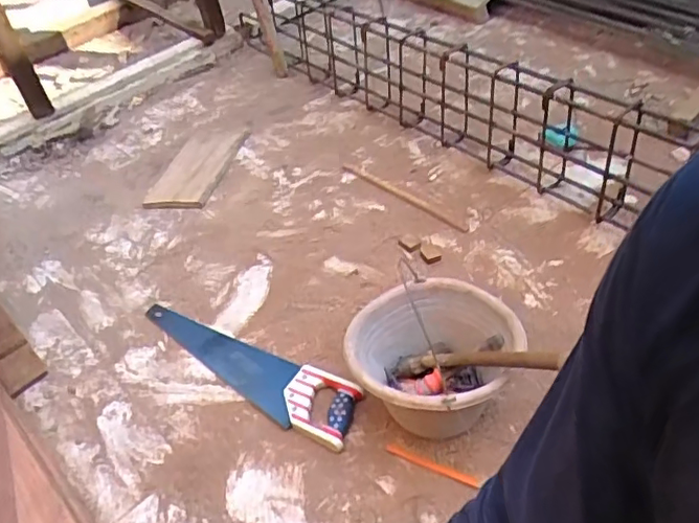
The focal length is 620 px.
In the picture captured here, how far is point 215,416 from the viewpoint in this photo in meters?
1.099

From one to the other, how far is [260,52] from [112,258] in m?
0.977

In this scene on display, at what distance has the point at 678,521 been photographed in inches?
10.48

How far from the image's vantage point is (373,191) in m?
1.433

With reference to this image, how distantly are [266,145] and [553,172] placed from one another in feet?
2.499

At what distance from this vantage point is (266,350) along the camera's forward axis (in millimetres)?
1207

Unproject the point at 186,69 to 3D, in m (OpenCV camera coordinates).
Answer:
(-0.544, -0.642, 2.061)

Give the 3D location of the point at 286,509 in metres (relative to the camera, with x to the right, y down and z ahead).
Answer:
(-0.097, 0.381, 0.946)

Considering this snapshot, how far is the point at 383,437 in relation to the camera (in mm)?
1008

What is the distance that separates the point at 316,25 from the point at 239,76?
0.326 m

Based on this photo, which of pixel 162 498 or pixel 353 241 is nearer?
pixel 162 498

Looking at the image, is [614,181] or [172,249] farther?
[172,249]

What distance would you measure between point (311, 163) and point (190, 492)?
2.960 feet

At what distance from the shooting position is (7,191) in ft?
5.711

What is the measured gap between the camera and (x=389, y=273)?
1.287 m

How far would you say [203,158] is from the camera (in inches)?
67.74

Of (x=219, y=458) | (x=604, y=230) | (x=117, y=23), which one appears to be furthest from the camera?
(x=117, y=23)

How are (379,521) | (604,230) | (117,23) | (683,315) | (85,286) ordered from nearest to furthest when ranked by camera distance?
(683,315) → (379,521) → (604,230) → (85,286) → (117,23)

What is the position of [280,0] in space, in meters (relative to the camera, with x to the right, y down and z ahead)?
(-0.222, -0.845, 1.996)

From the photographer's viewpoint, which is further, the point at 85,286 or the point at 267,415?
the point at 85,286

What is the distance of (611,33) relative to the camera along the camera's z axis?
5.959ft

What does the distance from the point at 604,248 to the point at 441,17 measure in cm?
117.4

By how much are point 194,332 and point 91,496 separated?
1.182 ft
